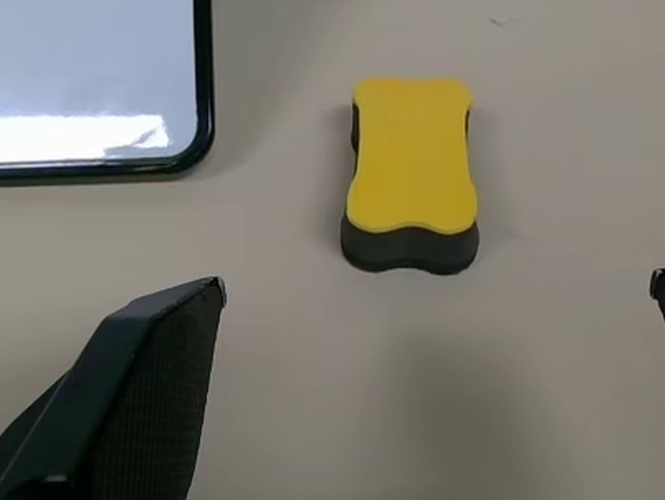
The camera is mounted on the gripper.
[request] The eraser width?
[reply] Around 1.3 in
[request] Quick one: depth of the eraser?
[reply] Around 7.2 in
